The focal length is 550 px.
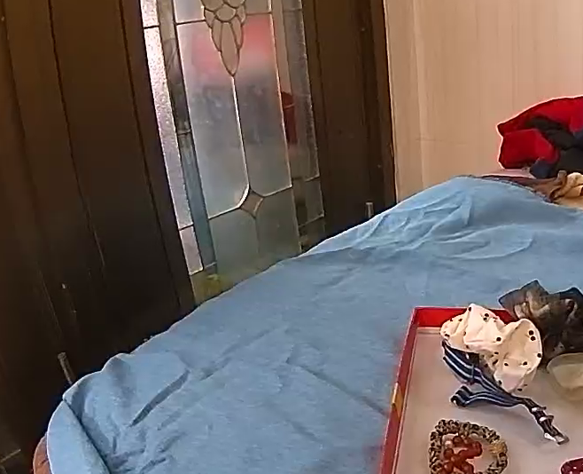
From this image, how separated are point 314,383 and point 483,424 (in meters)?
0.153

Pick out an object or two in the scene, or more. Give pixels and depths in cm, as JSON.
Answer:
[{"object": "blue blanket", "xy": [301, 453], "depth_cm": 38.4}]

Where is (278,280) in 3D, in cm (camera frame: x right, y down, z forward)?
(-1.6, 5.3, 66.6)

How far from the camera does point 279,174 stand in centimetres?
112.8

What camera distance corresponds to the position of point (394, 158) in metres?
1.306

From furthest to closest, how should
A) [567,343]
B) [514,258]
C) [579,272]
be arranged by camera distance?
[514,258], [579,272], [567,343]

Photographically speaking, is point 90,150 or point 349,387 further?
point 90,150

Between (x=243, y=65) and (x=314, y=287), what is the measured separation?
55.7 cm

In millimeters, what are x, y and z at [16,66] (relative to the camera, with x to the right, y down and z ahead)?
(-420, -271, 725)

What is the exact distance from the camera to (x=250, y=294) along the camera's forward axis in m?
0.644

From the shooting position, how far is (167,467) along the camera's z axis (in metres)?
0.397

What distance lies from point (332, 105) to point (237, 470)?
0.933 metres

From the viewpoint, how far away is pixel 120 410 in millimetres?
471

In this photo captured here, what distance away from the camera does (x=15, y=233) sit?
2.545 ft

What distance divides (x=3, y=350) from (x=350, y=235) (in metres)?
0.577

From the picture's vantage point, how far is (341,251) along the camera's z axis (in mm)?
716

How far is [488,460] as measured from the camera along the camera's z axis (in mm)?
338

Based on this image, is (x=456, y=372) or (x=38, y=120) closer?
(x=456, y=372)
